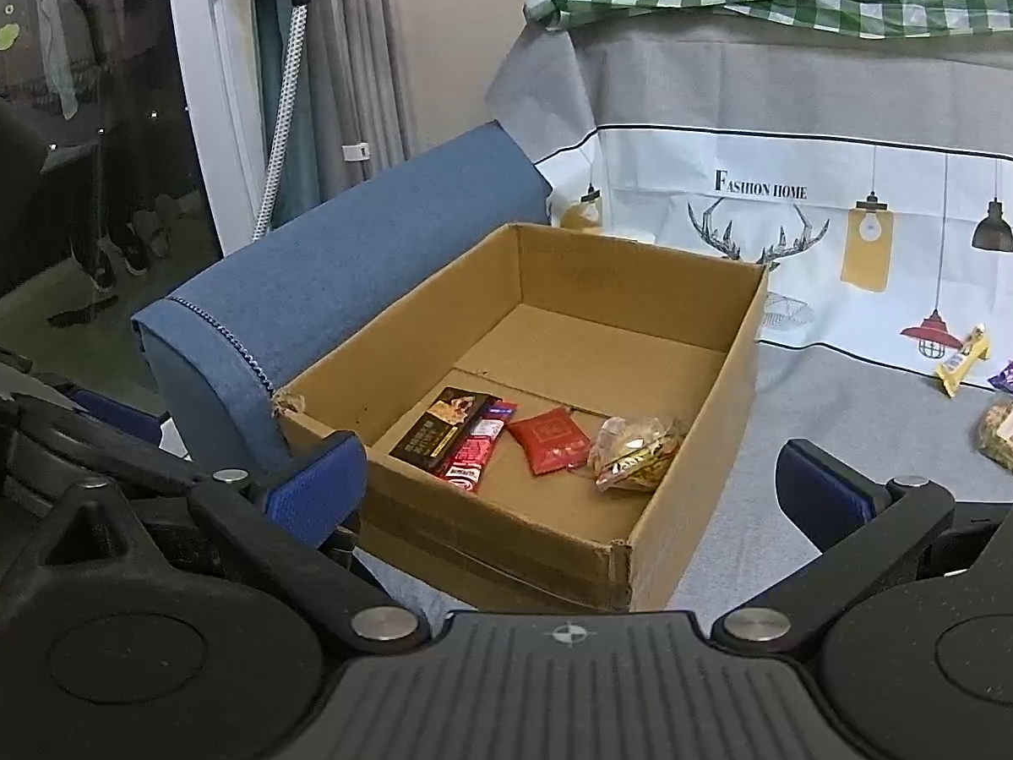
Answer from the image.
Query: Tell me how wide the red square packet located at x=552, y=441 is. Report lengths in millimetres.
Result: 49
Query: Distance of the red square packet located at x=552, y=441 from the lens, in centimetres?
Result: 50.1
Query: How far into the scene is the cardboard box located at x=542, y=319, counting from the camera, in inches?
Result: 27.0
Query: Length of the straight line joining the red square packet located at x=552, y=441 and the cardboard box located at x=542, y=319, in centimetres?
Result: 20.5
